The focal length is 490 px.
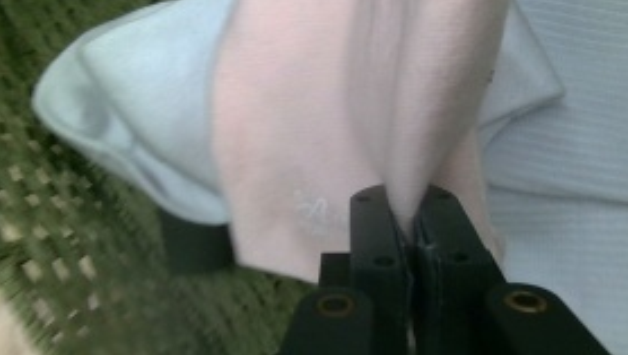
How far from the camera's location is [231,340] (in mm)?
192

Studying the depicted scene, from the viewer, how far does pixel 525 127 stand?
14.3cm

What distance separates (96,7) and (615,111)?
21.1 cm

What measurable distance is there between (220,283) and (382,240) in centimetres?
12.3

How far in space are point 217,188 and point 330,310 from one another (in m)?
0.102

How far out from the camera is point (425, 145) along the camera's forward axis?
0.307 ft

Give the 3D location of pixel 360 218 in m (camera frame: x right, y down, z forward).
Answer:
(0.009, 0.008, 0.096)

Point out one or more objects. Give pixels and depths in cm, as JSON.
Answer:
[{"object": "white sock", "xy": [613, 71], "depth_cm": 14.2}]

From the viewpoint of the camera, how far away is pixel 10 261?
0.148m

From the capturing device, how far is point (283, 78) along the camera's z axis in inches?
5.41

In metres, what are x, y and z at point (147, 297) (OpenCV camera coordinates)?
(-0.061, 0.044, 0.185)

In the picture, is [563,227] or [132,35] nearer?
[563,227]

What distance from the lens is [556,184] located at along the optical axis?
0.141 metres

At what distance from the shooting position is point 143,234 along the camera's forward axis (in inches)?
8.14

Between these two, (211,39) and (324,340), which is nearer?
(324,340)

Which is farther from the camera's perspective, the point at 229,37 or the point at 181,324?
the point at 181,324

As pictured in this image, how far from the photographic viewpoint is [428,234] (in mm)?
87

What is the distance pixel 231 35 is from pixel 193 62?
2.2 centimetres
